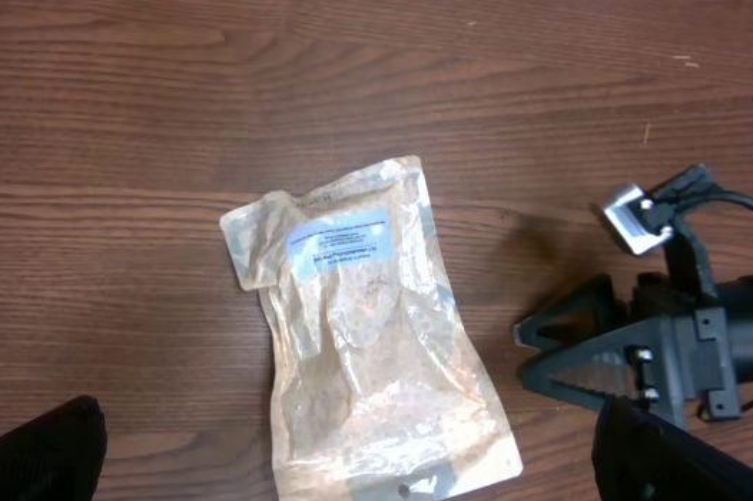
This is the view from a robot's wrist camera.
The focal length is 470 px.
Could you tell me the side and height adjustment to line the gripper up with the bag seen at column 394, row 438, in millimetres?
34 right, 162 down
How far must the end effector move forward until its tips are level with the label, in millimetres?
209
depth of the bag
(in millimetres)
297
